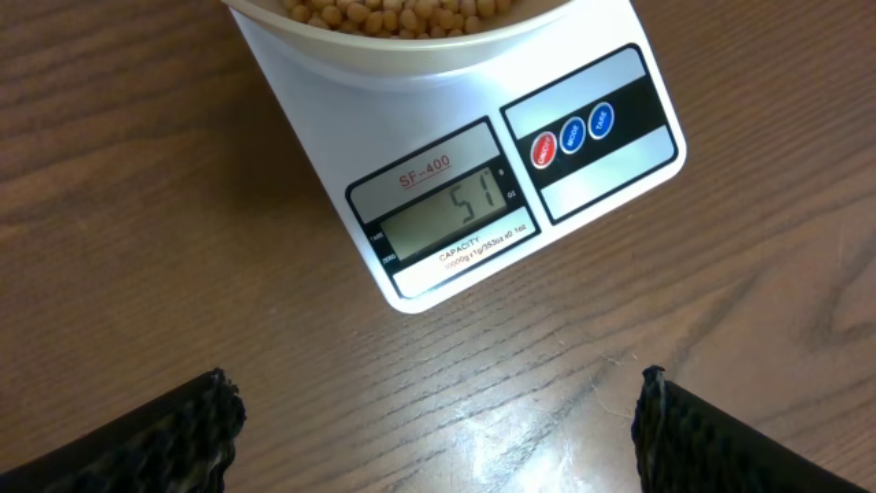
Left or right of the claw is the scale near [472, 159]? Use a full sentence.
From the hand's current position, the scale is to the right.

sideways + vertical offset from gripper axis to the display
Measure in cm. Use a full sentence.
To aim the arm at the display, jog it 0.8 centimeters right and 0.3 centimeters up.

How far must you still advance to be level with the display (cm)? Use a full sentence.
Along where the gripper points, the separation between its tips and the display is 10.6 centimeters.

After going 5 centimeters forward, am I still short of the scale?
yes

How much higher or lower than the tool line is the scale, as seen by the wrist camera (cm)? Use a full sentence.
In the wrist camera image, the vertical offset of the scale from the gripper's pointing line is 2.3 centimeters up.

